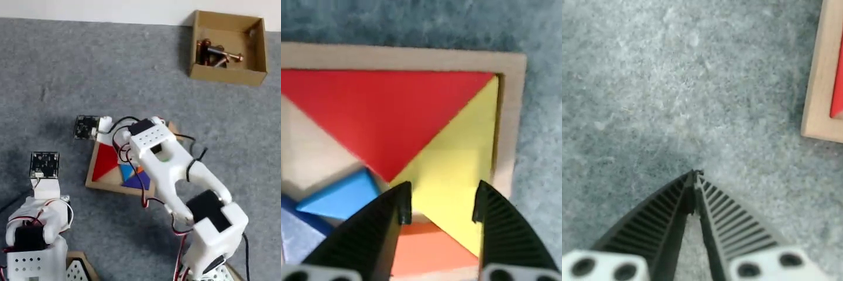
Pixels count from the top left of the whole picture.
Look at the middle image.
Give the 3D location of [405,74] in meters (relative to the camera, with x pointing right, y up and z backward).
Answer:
(-0.006, 0.028, -0.110)

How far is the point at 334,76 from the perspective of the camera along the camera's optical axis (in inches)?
4.16

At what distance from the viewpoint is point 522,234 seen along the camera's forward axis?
0.290 ft

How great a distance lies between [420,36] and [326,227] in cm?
9.8

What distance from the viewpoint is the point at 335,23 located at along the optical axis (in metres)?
0.110

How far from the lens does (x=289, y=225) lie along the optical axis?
0.392ft

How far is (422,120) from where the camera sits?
11.6cm

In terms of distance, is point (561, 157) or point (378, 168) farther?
point (561, 157)

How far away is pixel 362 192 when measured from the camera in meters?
0.123

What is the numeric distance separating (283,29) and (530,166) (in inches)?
5.26

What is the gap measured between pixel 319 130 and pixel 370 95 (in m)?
0.029

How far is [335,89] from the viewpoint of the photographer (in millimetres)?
107

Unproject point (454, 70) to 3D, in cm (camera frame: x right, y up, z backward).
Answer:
(1.4, 3.0, -11.3)

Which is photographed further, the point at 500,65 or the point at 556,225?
the point at 556,225

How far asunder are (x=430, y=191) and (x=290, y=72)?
3.06 inches

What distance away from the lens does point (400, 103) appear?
0.112m

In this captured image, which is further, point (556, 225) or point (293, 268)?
point (556, 225)

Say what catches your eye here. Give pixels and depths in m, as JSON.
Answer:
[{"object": "square wooden tray", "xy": [517, 117], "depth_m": 0.125}, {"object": "yellow triangle", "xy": [463, 152], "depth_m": 0.123}]
